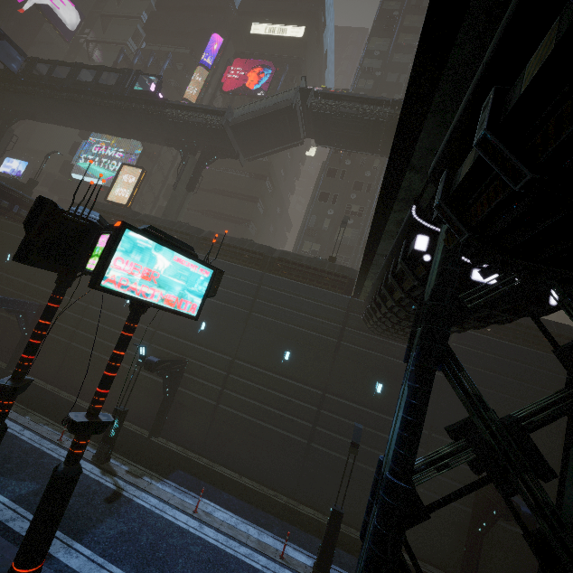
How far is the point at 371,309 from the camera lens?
42.6 ft

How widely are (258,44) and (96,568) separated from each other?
172 feet

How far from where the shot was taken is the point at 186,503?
12.7 m

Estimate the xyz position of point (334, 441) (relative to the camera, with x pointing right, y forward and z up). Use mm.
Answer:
(2725, 16317, -8725)

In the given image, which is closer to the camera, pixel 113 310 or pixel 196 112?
pixel 113 310

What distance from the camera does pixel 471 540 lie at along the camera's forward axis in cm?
1407

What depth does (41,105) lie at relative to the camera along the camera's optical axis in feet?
101

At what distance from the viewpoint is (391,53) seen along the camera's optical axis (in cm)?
3563

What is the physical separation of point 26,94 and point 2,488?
3696cm

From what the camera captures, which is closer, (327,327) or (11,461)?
(11,461)

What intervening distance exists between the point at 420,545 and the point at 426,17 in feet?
67.4

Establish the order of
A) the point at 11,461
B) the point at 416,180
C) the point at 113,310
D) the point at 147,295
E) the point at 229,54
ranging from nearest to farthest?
1. the point at 416,180
2. the point at 147,295
3. the point at 11,461
4. the point at 113,310
5. the point at 229,54

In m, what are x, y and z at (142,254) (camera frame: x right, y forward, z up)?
(-3.22, 6.46, 0.72)

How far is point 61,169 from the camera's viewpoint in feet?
129

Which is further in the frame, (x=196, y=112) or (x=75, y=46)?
(x=75, y=46)

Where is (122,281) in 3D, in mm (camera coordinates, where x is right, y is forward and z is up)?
(-3537, 6228, 108)

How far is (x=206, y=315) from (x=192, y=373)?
380 cm

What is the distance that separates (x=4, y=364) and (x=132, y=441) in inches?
509

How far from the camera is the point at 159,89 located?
26051 mm

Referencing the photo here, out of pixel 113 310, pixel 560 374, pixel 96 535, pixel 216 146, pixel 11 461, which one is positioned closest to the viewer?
pixel 96 535

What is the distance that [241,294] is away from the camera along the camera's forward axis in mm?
19555

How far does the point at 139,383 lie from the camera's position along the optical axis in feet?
62.4

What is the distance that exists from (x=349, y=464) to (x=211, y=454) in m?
8.15
